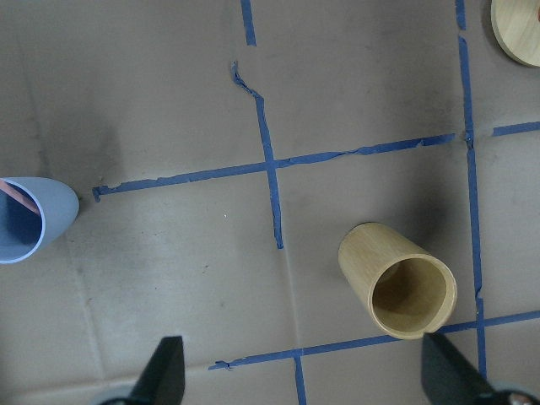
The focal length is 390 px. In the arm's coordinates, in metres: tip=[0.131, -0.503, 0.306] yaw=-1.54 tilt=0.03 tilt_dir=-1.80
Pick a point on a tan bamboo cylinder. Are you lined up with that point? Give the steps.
Tan bamboo cylinder: at (399, 291)
Where the gripper would land: (275, 225)
Error right in the picture ≈ 0.136 m
Error up in the picture ≈ -0.071 m
Picture right, in the arm's axes = (cos(yaw), sin(yaw)) = (cos(-1.54), sin(-1.54)) = (0.031, -1.000)
Picture up, in the arm's axes = (-sin(yaw), cos(yaw)) = (1.000, 0.031)
Move = error right × picture right + error up × picture up = 0.136 × (0.031, -1.000) + (-0.071) × (1.000, 0.031) = (-0.067, -0.138) m
Goal = tip + move = (0.131, -0.503) + (-0.067, -0.138) = (0.064, -0.641) m
Distance to move = √((-0.067)² + (-0.138)²) = 0.153 m
Lined up (within 0.02 m)? 0.153 ≥ 0.02, so no
